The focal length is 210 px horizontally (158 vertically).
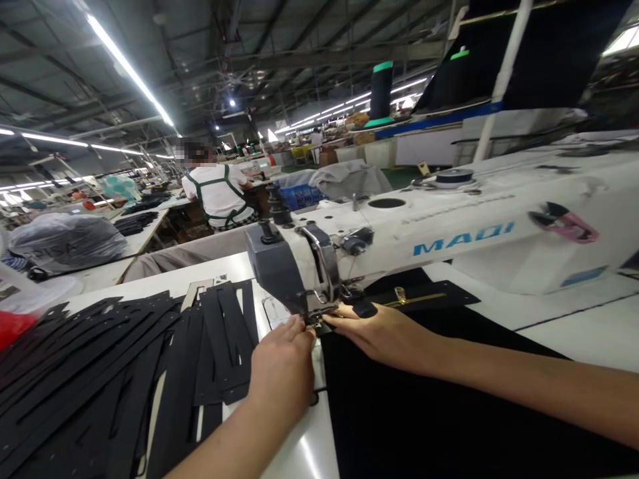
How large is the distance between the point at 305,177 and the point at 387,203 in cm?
168.9

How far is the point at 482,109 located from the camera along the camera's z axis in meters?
0.548

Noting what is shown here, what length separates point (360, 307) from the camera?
205 millimetres

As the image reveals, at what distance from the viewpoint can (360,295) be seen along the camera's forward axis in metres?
0.227

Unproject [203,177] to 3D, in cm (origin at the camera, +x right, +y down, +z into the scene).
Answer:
(-73.6, -53.9, 120.2)

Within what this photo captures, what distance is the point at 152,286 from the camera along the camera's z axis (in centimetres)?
42.4

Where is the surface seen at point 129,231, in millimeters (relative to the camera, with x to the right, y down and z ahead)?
(-1113, -67, 987)

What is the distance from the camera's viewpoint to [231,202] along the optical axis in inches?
50.02

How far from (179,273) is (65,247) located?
0.587 meters

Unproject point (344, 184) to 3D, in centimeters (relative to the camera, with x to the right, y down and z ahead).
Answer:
(14.4, -47.0, 143.7)

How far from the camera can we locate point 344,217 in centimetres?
19.9

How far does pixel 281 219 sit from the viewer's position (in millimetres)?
196

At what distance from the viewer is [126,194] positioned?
184.1cm

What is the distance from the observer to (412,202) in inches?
8.46
